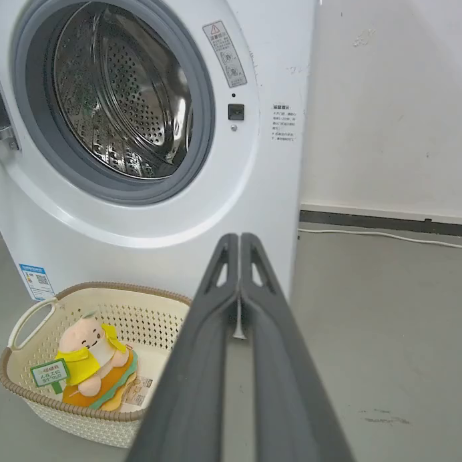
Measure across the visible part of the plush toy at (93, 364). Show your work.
Real size ≈ 13.2 cm
Edge pixels: (58, 348), (127, 380)
Apparent size = √((127 - 58)² + (380 - 348)²) = 76 px
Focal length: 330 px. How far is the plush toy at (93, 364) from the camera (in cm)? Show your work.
Depth = focal length · real size / apparent size = 330 · 13.2 / 76 = 57.3 cm
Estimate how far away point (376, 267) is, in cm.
89.5
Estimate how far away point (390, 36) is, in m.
0.78
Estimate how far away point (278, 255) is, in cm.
53.2
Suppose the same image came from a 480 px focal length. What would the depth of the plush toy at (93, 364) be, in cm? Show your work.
Depth = focal length · real size / apparent size = 480 · 13.2 / 76 = 83.4 cm
